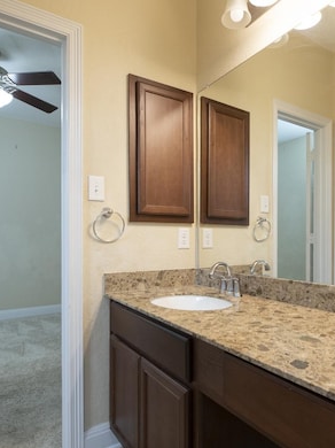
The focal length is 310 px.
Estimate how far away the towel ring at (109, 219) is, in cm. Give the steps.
Edges: (117, 211), (99, 242)
Physical size ≈ 18.1 cm
Apparent size = √((117 − 99)² + (242 − 211)²) = 36 px
Depth = focal length × physical size / apparent size = 310 × 18.1 / 36 = 155.9 cm
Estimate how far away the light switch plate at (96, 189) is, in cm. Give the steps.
Edges: (96, 175), (96, 201)
Physical size ≈ 12.9 cm
Apparent size = 201 − 175 = 26 px
Depth = focal length × physical size / apparent size = 310 × 12.9 / 26 = 153.8 cm
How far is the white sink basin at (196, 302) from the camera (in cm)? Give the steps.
Edges: (150, 303), (232, 303)
Physical size ≈ 40.0 cm
Apparent size = 232 − 150 = 82 px
Depth = focal length × physical size / apparent size = 310 × 40.0 / 82 = 151.2 cm
